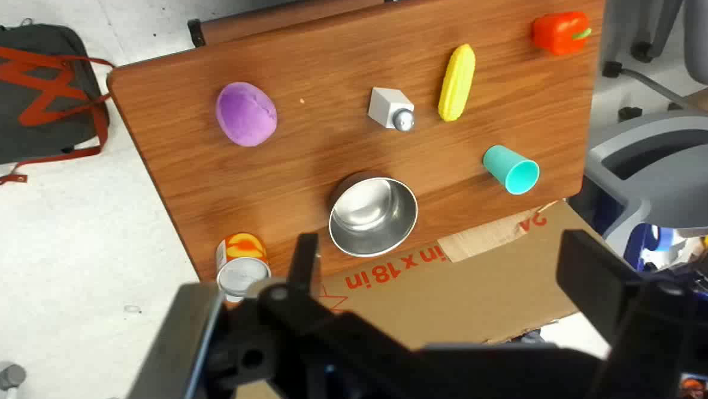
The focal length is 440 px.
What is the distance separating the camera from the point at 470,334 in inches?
22.55

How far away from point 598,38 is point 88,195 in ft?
4.024

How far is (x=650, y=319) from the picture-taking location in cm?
9.5

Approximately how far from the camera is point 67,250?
125.5cm

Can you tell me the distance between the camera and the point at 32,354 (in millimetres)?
1378

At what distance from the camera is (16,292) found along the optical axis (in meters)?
1.268

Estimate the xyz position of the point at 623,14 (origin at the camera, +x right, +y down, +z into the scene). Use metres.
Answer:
(0.826, -0.567, 1.336)

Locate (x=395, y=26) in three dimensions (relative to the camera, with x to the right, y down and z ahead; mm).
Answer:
(45, -191, 485)

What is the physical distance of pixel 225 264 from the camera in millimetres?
532

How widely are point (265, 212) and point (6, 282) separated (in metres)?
1.112

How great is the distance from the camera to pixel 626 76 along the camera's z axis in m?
1.453

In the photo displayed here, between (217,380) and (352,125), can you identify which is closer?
(217,380)

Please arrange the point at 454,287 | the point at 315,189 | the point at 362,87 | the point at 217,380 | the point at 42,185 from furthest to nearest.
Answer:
1. the point at 42,185
2. the point at 454,287
3. the point at 315,189
4. the point at 362,87
5. the point at 217,380

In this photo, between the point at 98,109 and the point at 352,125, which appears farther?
the point at 98,109

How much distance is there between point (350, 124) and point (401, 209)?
13.9cm

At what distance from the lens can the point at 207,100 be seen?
1.560 feet

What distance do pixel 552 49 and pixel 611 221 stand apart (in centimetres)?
56.7

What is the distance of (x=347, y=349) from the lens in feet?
0.283

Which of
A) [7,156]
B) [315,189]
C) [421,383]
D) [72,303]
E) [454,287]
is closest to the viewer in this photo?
[421,383]

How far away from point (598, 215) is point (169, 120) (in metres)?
0.884

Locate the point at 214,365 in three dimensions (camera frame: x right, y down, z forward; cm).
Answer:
(-3.2, 3.7, 10.0)

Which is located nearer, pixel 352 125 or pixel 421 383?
pixel 421 383

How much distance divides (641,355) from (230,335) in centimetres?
9.0
